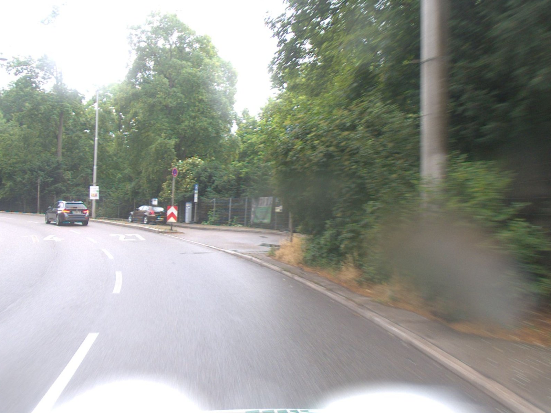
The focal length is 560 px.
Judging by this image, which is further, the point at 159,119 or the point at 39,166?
the point at 39,166

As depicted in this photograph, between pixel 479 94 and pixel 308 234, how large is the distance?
5605 mm

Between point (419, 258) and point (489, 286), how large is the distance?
5.08ft

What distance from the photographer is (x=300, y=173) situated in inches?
520

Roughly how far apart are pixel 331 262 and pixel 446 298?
5.16 meters

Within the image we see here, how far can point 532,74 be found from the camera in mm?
7257

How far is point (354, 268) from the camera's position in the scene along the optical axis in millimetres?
10883

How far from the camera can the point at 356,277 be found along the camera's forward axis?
9.73 meters

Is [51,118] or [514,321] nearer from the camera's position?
[514,321]

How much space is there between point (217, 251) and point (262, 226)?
1747 centimetres

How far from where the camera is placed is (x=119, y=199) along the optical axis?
180 feet

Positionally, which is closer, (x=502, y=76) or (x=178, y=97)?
(x=502, y=76)

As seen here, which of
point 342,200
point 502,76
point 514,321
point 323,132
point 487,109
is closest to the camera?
point 514,321

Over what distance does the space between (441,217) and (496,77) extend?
2551mm

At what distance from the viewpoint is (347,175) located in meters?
11.9

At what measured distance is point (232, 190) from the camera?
40.6m

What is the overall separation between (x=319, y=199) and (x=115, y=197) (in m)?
48.8

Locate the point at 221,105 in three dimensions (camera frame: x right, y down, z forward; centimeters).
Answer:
(-489, -869, 5015)

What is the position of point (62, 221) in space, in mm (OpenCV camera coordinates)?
(-12723, 864, 32807)

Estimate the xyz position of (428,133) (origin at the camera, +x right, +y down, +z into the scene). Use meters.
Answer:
(2.19, -0.99, 8.00)

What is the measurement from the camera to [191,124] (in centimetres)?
4830

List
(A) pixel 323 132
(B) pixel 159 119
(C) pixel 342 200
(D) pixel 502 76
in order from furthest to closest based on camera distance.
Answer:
(B) pixel 159 119 → (A) pixel 323 132 → (C) pixel 342 200 → (D) pixel 502 76

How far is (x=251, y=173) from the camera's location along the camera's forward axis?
39372mm
